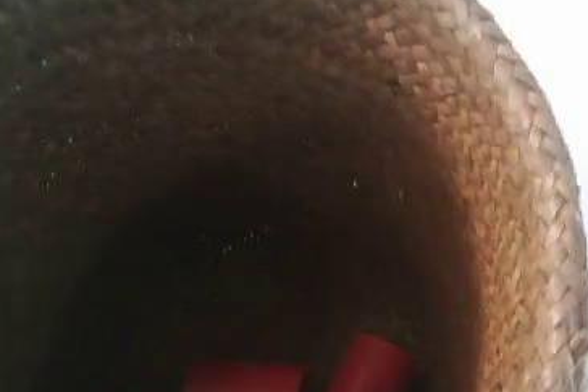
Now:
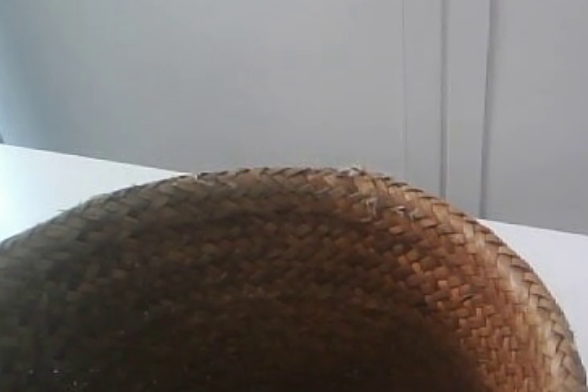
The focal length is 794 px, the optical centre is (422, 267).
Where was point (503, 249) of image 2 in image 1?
[504, 48]
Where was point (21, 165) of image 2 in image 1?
out of view
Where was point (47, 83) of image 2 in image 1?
out of view
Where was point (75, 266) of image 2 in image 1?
out of view
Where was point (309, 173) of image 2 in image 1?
out of view
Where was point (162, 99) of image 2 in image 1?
out of view
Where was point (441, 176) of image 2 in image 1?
out of view
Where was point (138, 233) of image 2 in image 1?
out of view
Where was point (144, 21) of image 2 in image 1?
out of view
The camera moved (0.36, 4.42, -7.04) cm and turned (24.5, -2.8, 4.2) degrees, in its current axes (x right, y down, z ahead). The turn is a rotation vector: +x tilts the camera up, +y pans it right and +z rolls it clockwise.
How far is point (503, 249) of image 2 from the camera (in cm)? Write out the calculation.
In image 1: (504, 48)
Lens distortion: small
With the camera's turn undone = (504, 48) rotated by (-24.5, 2.8, -4.2) degrees = (538, 387)
Parallax in y = 387 - 249 = 138 px
Pixels from centre = 387 - 267 = 120 px
Depth = (focal length × move down - pixels from centre × move ahead) / parallax = (794 × 4.42 - 120 × (-7.04)) / 138 = (3509.48 - (-844.8)) / 138 = 4354.28 / 138 = 31.6 cm
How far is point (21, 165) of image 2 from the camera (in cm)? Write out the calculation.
In image 1: out of view, so can't triangulate
Depth by eye ≈ 86.4 cm
